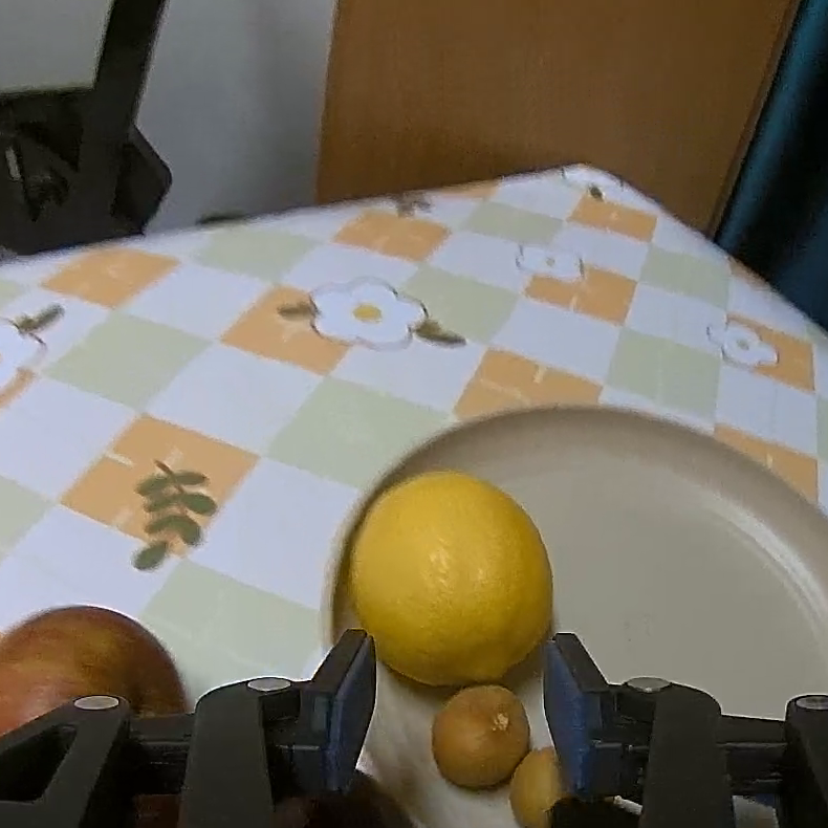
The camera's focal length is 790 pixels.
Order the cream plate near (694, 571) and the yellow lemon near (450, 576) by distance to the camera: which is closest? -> That would be the yellow lemon.
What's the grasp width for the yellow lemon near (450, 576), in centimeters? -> 5.4 centimeters wide.
